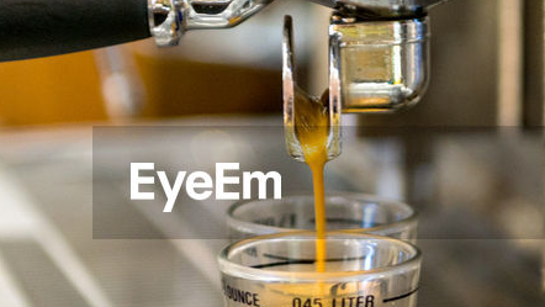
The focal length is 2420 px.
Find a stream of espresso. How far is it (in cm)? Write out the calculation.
Location: (313, 158)
Edges: (310, 95), (322, 271)
Size in the image = sqrt((322 - 310)**2 + (271 - 95)**2) = 176 px
Physical size ~ 4.5 cm
Depth = focal length * physical size / size in the image = 2420 * 4.5 / 176 = 61.9 cm
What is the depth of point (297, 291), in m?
0.605
